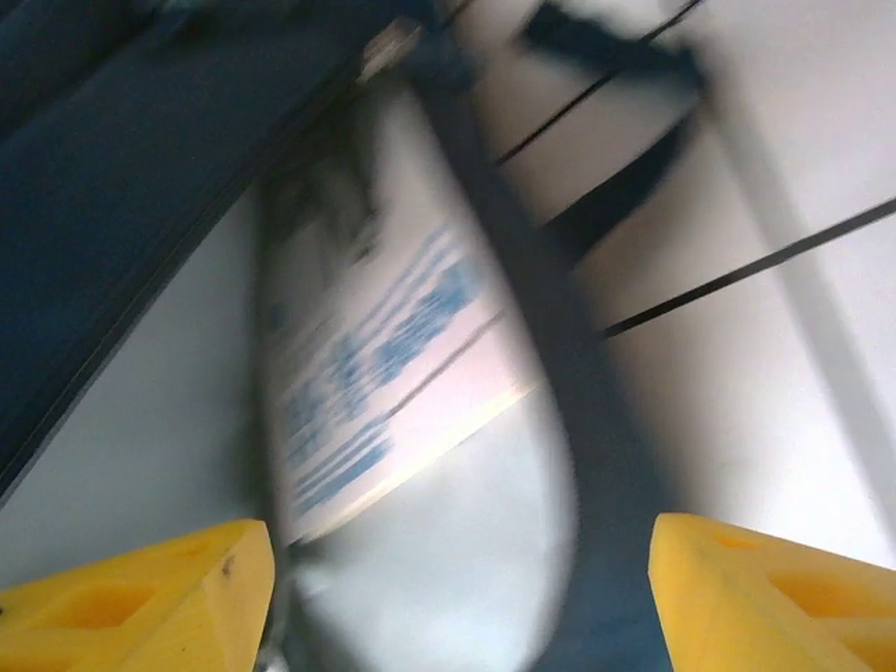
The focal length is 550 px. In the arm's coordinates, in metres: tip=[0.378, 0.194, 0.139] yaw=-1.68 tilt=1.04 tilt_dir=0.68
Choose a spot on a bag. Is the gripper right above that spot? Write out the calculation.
Bag: pixel (132, 143)
Spot straight below the gripper: (767, 496)
Offset right in the image ≈ -0.114 m
Offset up in the image ≈ 0.114 m
Image right, in the arm's axes = (cos(yaw), sin(yaw)) = (cos(-1.68), sin(-1.68)) = (-0.109, -0.994)
Image up, in the arm's axes = (-sin(yaw), cos(yaw)) = (0.994, -0.109)
Move = offset right × image right + offset up × image up = -0.114 × (-0.109, -0.994) + 0.114 × (0.994, -0.109) = (0.126, 0.101) m
New position = tip + move = (0.378, 0.194) + (0.126, 0.101) = (0.504, 0.295) m
Distance to move = √(0.126² + 0.101²) = 0.161 m
Lined up (within 0.02 m)? 0.161 ≥ 0.02, so no
